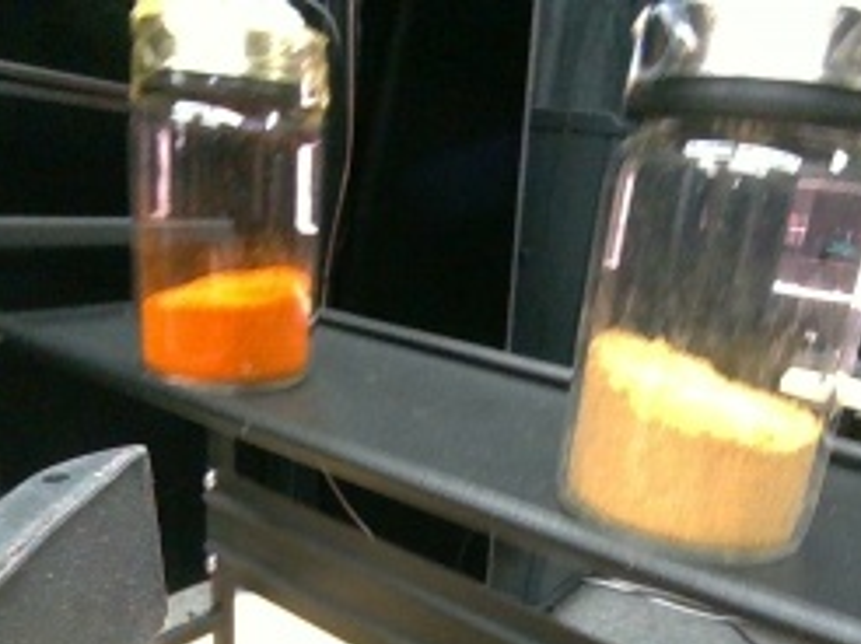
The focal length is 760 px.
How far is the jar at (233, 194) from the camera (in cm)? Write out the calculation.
Physical size ~ 5.2 cm
Endpoints: (131, 194), (316, 194)
Apparent size = 316 - 131 = 185 px
Distance = focal length * physical size / apparent size = 760 * 5.2 / 185 = 21.4 cm
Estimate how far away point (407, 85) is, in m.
1.301
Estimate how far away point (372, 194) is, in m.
1.378
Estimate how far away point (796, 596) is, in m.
0.126
